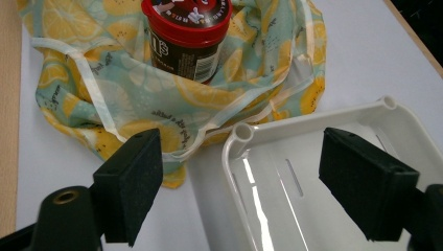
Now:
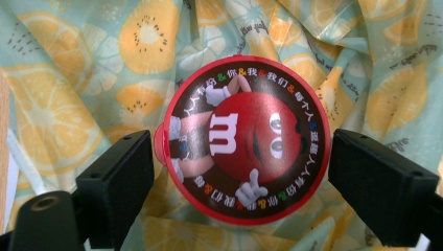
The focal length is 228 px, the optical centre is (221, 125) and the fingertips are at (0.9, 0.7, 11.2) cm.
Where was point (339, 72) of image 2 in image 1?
[243, 14]
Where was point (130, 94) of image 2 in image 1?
[114, 28]
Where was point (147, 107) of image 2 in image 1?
[127, 34]
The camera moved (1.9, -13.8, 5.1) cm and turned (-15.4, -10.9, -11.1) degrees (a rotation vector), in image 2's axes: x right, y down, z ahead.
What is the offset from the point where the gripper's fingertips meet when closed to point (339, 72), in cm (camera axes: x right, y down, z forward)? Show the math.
In image 1: (243, 14)
Lens distortion: small
With the camera's turn undone = (243, 14) rotated by (15.4, 10.9, 11.1) degrees = (331, -71)
Shift in y = -71 - 72 = -143 px
Pixels from centre = -71 - 125 = -196 px
Depth = (focal length · move down - pixels from centre · move ahead) / shift = (228 · (-13.8) - (-196) · 5.1) / (-143) = (-3146.4 - (-999.6)) / (-143) = -2146.8 / (-143) = 15.0 cm
Right of the camera = (x - centre x) · depth / focal length = (339 - 221) · 15.0 / 228 = 7.8 cm
Down from the camera = (y - centre y) · depth / focal length = (72 - 125) · 15.0 / 228 = -3.5 cm
Offset = (right, down, depth) - fingertips = (7.8, -3.5, 15.0) - (0.9, 0.7, 11.2) = (6.9, -4.2, 3.8) cm
Between the fingers? no
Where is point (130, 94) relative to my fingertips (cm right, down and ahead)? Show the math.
In image 1: (114, 28)
Lens distortion: small
With the camera's turn undone = (114, 28) rotated by (15.4, 10.9, 11.1) degrees = (178, -64)
Shift in y = -64 - 94 = -158 px
Pixels from centre = -64 - 125 = -189 px
Depth = (focal length · move down - pixels from centre · move ahead) / shift = (228 · (-13.8) - (-189) · 5.1) / (-158) = (-3146.4 - (-963.9)) / (-158) = -2182.5 / (-158) = 13.8 cm
Right of the camera = (x - centre x) · depth / focal length = (130 - 221) · 13.8 / 228 = -5.5 cm
Down from the camera = (y - centre y) · depth / focal length = (94 - 125) · 13.8 / 228 = -1.9 cm
Offset = (right, down, depth) - fingertips = (-5.5, -1.9, 13.8) - (0.9, 0.7, 11.2) = (-6.4, -2.6, 2.6) cm
Between the fingers? no
